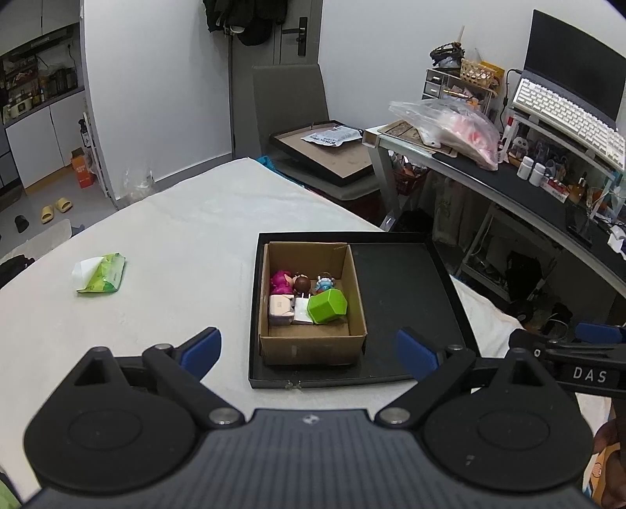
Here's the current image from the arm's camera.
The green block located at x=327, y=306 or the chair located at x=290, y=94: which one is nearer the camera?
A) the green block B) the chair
A
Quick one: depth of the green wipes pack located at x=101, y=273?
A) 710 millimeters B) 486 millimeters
B
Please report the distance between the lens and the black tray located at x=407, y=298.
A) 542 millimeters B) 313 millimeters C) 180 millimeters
A
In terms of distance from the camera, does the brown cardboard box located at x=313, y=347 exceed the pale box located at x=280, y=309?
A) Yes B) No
B
